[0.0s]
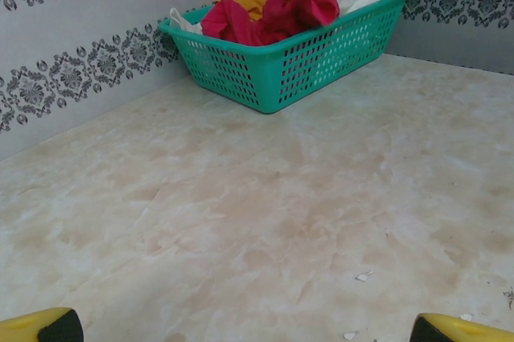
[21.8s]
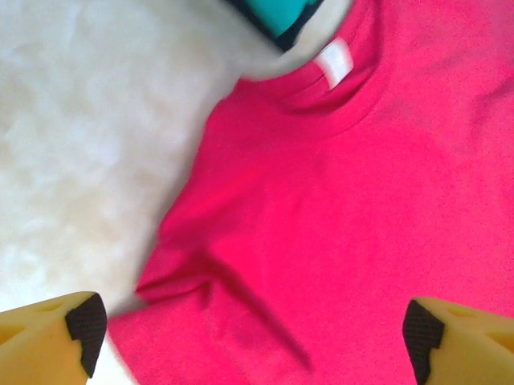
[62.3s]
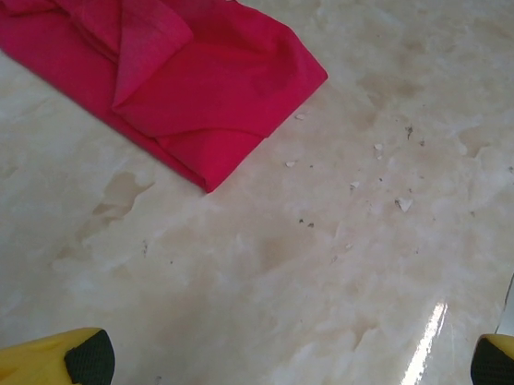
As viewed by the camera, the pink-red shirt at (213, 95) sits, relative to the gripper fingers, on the left.
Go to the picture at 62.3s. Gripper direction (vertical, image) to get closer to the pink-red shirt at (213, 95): up.
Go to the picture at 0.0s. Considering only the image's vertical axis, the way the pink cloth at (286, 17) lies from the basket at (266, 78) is up.
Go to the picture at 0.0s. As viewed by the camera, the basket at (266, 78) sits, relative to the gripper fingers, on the right.
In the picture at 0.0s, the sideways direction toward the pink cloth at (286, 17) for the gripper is right.
